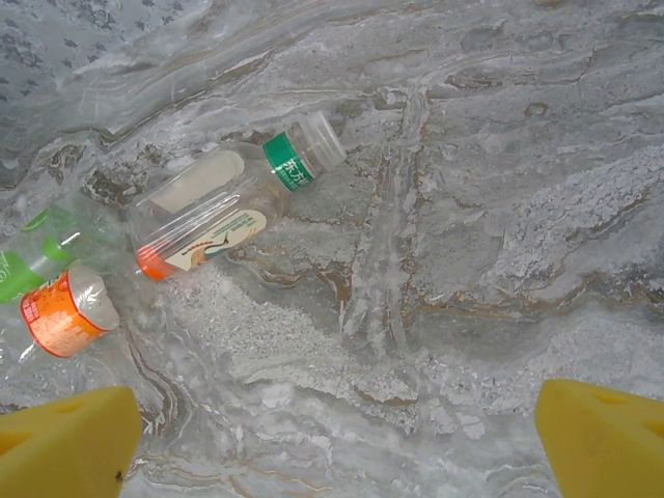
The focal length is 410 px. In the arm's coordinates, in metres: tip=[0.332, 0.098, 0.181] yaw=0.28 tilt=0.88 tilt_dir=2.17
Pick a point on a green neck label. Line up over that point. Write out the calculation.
Green neck label: pixel (287, 162)
Going straight down, the gripper lands at: (439, 406)
Gap right in the image ~ -0.076 m
Gap up in the image ~ 0.155 m
Image right, in the arm's axes = (cos(yaw), sin(yaw)) = (cos(0.28), sin(0.28)) = (0.961, 0.276)
Image up, in the arm's axes = (-sin(yaw), cos(yaw)) = (-0.276, 0.961)
Move = gap right * image right + gap up * image up = -0.076 * (0.961, 0.276) + 0.155 * (-0.276, 0.961) = (-0.116, 0.128) m
Goal = tip + move = (0.332, 0.098) + (-0.116, 0.128) = (0.216, 0.226) m
Distance to move = sqrt((-0.116)**2 + 0.128**2) = 0.173 m
Lined up before the move (within 0.02 m)? 0.173 >= 0.02, so no
